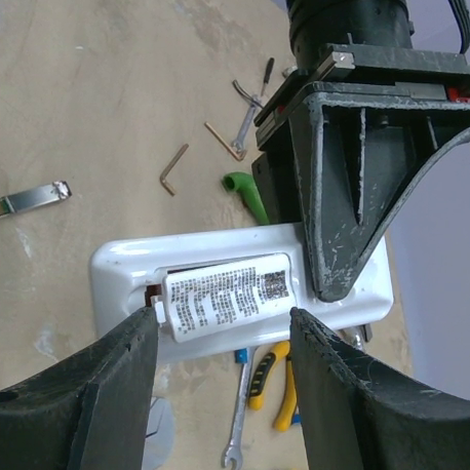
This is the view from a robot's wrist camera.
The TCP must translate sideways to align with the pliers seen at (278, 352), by 5.0 centimeters to the right.
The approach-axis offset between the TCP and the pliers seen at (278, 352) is 14.2 centimeters.
